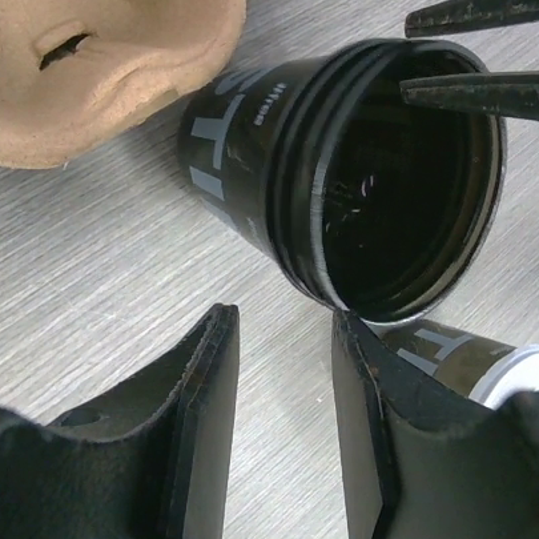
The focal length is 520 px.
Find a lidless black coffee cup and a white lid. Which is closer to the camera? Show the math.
Lidless black coffee cup: pixel (366, 190), depth ≈ 20.5 cm
White lid: pixel (531, 367), depth ≈ 25.9 cm
Depths: 20.5 < 25.9
Answer: lidless black coffee cup
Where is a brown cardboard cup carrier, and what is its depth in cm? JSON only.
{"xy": [23, 44], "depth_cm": 16.4}
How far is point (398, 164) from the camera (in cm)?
19.7
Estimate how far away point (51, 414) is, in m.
0.231
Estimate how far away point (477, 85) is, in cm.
12.4
